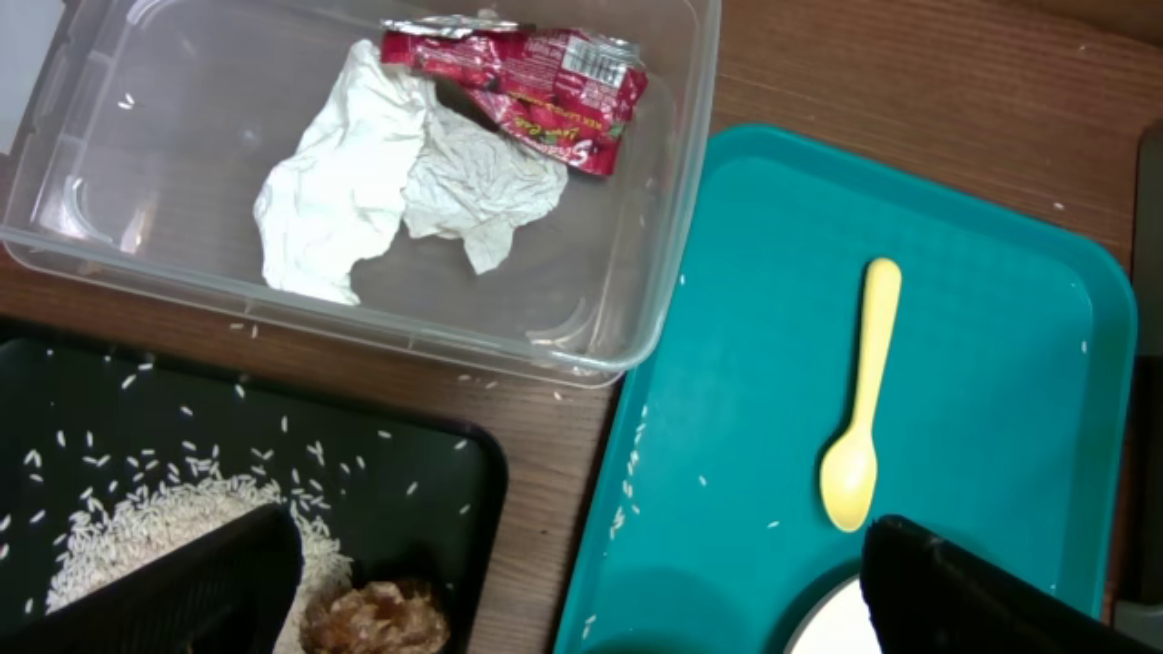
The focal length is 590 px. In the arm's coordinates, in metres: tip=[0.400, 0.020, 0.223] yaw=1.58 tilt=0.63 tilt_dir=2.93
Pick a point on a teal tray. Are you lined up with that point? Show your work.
Teal tray: at (724, 556)
Where the gripper would land, going straight down: (513, 456)
Error right in the image ≈ 0.117 m
Error up in the image ≈ -0.054 m
Image right, in the arm's axes = (cos(yaw), sin(yaw)) = (cos(1.58), sin(1.58)) = (-0.009, 1.000)
Image up, in the arm's axes = (-sin(yaw), cos(yaw)) = (-1.000, -0.009)
Move = error right * image right + error up * image up = 0.117 * (-0.009, 1.000) + (-0.054) * (-1.000, -0.009) = (0.053, 0.117) m
Goal = tip + move = (0.400, 0.020) + (0.053, 0.117) = (0.453, 0.137) m
Length of the move = sqrt(0.053^2 + 0.117^2) = 0.128 m
Lined up (within 0.02 m)? 0.128 >= 0.02, so no
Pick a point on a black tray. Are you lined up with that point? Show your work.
Black tray: at (409, 536)
Where the gripper would land, going straight down: (513, 456)
Error right in the image ≈ -0.051 m
Error up in the image ≈ -0.041 m
Image right, in the arm's axes = (cos(yaw), sin(yaw)) = (cos(1.58), sin(1.58)) = (-0.009, 1.000)
Image up, in the arm's axes = (-sin(yaw), cos(yaw)) = (-1.000, -0.009)
Move = error right * image right + error up * image up = -0.051 * (-0.009, 1.000) + (-0.041) * (-1.000, -0.009) = (0.041, -0.051) m
Goal = tip + move = (0.400, 0.020) + (0.041, -0.051) = (0.441, -0.031) m
Length of the move = sqrt(0.041^2 + (-0.051)^2) = 0.065 m
Lined up (within 0.02 m)? 0.065 >= 0.02, so no
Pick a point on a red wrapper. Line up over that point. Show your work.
Red wrapper: at (555, 80)
Where the gripper would land, going straight down: (513, 456)
Error right in the image ≈ 0.015 m
Error up in the image ≈ 0.199 m
Image right, in the arm's axes = (cos(yaw), sin(yaw)) = (cos(1.58), sin(1.58)) = (-0.009, 1.000)
Image up, in the arm's axes = (-sin(yaw), cos(yaw)) = (-1.000, -0.009)
Move = error right * image right + error up * image up = 0.015 * (-0.009, 1.000) + 0.199 * (-1.000, -0.009) = (-0.199, 0.013) m
Goal = tip + move = (0.400, 0.020) + (-0.199, 0.013) = (0.201, 0.033) m
Length of the move = sqrt((-0.199)^2 + 0.013^2) = 0.199 m
Lined up before moving (within 0.02 m)? 0.199 >= 0.02, so no
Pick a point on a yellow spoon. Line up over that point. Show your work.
Yellow spoon: at (849, 460)
Where the gripper would land, going straight down: (513, 456)
Error right in the image ≈ 0.187 m
Error up in the image ≈ -0.002 m
Image right, in the arm's axes = (cos(yaw), sin(yaw)) = (cos(1.58), sin(1.58)) = (-0.009, 1.000)
Image up, in the arm's axes = (-sin(yaw), cos(yaw)) = (-1.000, -0.009)
Move = error right * image right + error up * image up = 0.187 * (-0.009, 1.000) + (-0.002) * (-1.000, -0.009) = (0.000, 0.187) m
Goal = tip + move = (0.400, 0.020) + (0.000, 0.187) = (0.400, 0.207) m
Length of the move = sqrt(0.000^2 + 0.187^2) = 0.187 m
Lined up before moving (within 0.02 m)? 0.187 >= 0.02, so no
